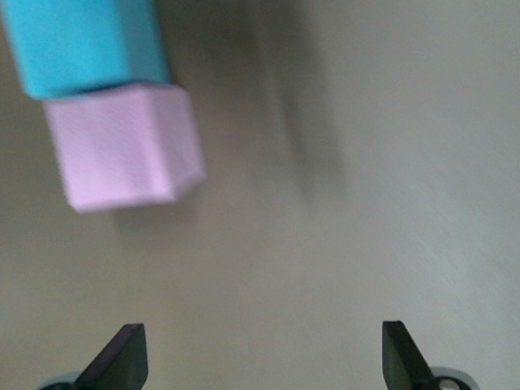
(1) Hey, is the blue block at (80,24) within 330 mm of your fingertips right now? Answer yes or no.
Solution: Yes.
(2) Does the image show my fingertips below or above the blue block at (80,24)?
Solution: Below.
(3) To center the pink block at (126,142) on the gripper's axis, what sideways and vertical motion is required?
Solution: Left: 76 mm, up: 74 mm.
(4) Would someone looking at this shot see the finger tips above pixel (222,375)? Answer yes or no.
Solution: Yes.
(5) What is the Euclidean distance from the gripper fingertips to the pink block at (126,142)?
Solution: 122 mm.
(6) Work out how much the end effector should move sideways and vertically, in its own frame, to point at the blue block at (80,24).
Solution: Left: 100 mm, up: 136 mm.
